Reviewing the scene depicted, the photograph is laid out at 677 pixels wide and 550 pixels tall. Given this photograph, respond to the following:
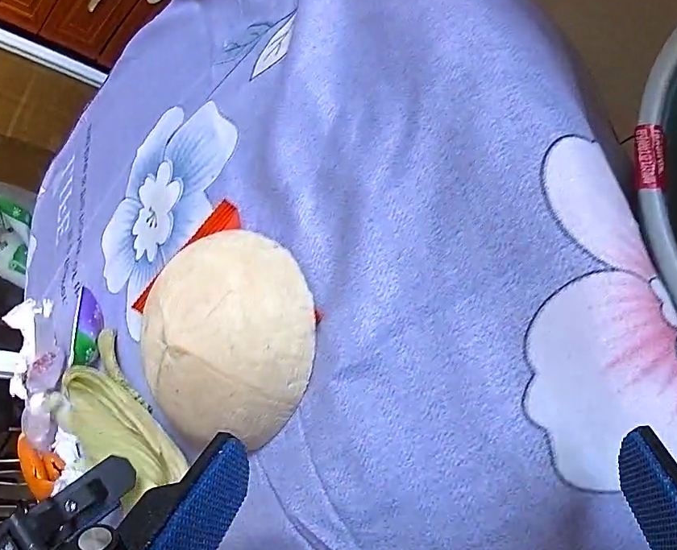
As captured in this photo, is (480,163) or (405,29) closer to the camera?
(480,163)

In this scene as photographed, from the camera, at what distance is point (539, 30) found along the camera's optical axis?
0.199 meters

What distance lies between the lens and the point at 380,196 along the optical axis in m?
0.191

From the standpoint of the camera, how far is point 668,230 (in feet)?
0.543

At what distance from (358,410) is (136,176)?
27.0cm

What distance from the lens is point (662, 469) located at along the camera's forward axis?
7.8cm

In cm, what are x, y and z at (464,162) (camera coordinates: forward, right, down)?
(17.0, 4.4, -4.1)

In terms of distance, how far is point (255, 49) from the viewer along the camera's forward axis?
11.16 inches

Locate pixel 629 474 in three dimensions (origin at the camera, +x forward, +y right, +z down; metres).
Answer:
(0.093, 0.065, 0.046)

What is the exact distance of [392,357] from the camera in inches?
6.84

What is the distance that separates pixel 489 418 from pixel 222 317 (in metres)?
0.108

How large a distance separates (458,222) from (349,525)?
4.69 inches

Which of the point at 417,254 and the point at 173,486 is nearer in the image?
the point at 173,486

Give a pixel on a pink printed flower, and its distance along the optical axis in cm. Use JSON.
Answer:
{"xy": [611, 314], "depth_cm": 12.9}

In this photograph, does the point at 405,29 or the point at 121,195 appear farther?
the point at 121,195

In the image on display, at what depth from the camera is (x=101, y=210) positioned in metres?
0.396

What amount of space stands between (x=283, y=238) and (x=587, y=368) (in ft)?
0.466

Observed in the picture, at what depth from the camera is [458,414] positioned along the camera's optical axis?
0.153m
